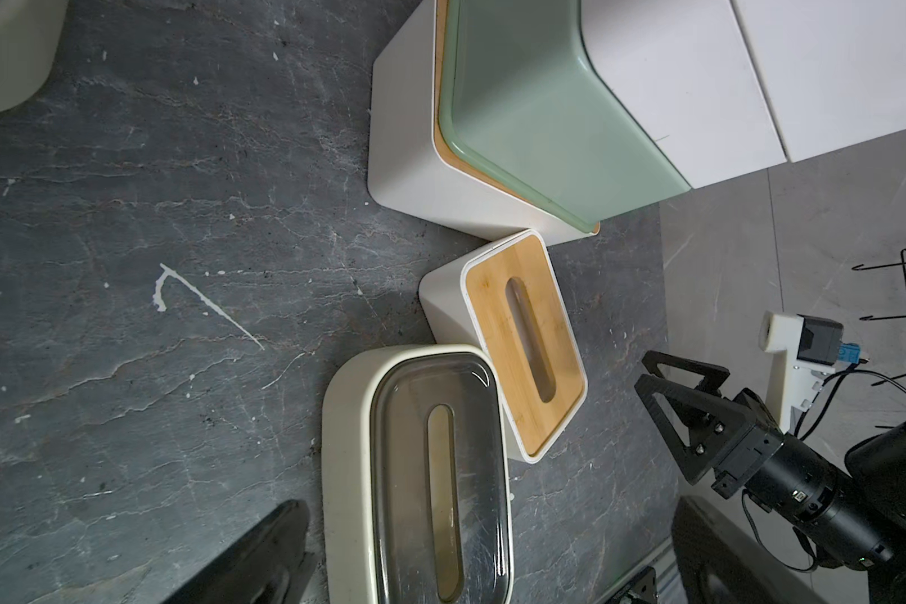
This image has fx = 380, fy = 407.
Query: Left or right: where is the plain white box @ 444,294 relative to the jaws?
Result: left
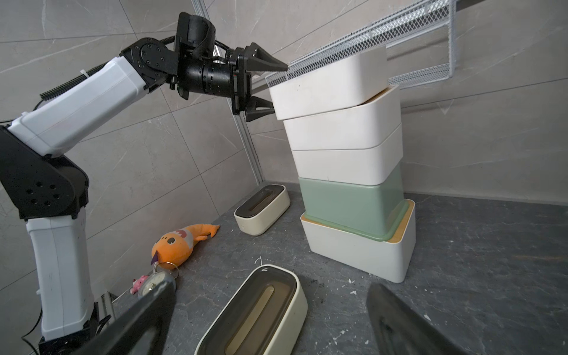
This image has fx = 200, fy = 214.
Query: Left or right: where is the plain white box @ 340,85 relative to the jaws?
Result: right
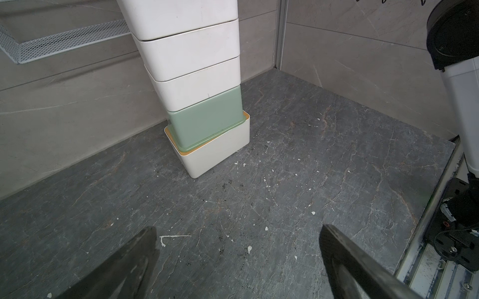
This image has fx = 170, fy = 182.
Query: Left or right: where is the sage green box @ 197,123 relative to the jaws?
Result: left
